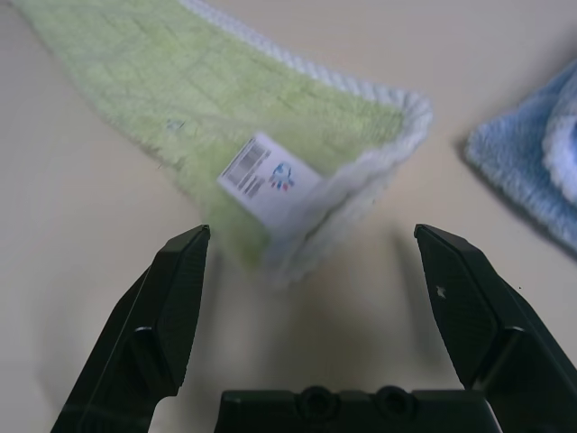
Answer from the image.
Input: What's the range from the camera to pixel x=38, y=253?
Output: about 0.191 metres
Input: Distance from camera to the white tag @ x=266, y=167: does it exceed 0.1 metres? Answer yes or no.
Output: yes
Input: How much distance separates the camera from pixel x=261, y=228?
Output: about 0.167 metres
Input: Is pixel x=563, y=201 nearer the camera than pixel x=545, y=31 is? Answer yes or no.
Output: yes
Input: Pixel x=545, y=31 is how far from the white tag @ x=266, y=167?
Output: about 0.175 metres
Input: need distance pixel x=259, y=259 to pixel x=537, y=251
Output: about 0.121 metres
